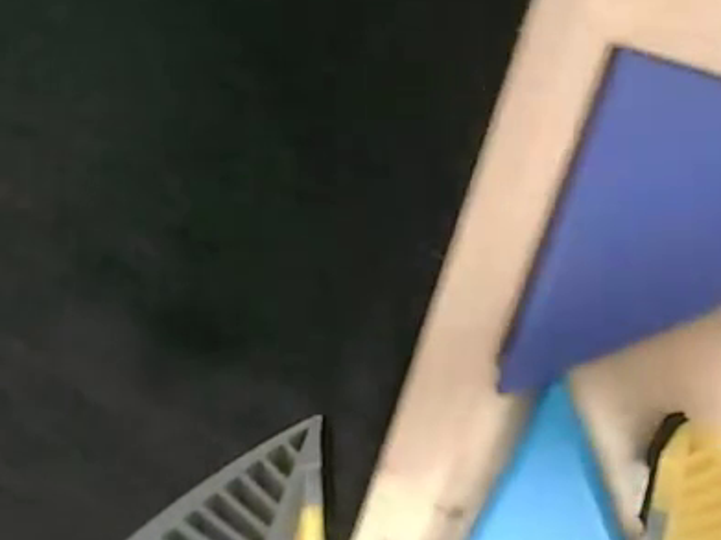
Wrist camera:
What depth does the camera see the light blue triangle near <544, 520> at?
12.6 cm
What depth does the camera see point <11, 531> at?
14.7 cm
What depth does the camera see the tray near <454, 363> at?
12.3 cm
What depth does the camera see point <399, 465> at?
12.8 cm
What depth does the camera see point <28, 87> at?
12.5 cm
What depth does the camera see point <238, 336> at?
12.8 cm
